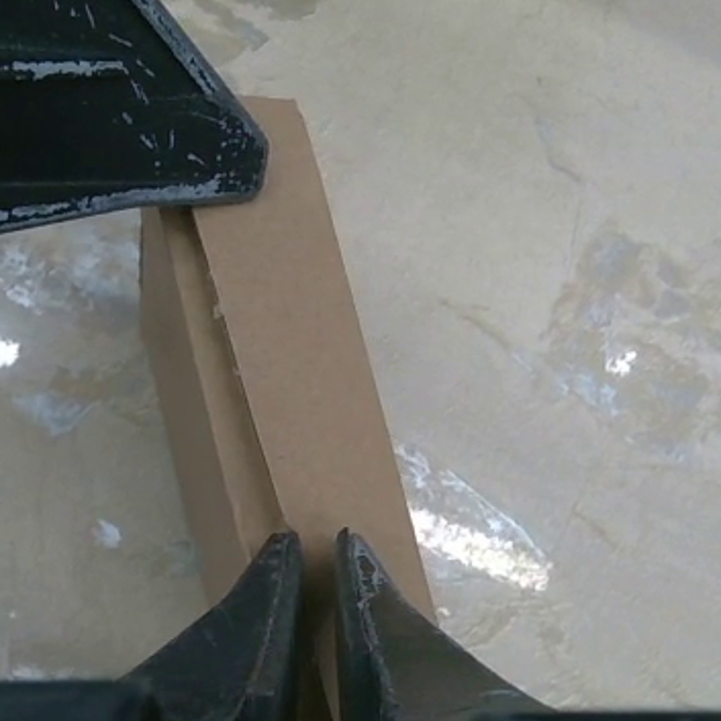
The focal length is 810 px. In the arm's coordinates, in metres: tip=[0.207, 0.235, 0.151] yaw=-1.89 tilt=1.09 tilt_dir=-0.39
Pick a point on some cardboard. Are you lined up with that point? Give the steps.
Cardboard: at (274, 417)
Spot straight below the gripper: (314, 553)
Gap right in the image ≈ -0.008 m
Gap up in the image ≈ 0.026 m
Image right, in the arm's axes = (cos(yaw), sin(yaw)) = (cos(-1.89), sin(-1.89)) = (-0.314, -0.949)
Image up, in the arm's axes = (-sin(yaw), cos(yaw)) = (0.949, -0.314)
Move = gap right × image right + gap up × image up = -0.008 × (-0.314, -0.949) + 0.026 × (0.949, -0.314) = (0.027, -0.001) m
Target = tip + move = (0.207, 0.235) + (0.027, -0.001) = (0.234, 0.234) m
Length of the move = √(0.027² + (-0.001)²) = 0.027 m
Lined up (within 0.02 m)? 0.027 ≥ 0.02, so no
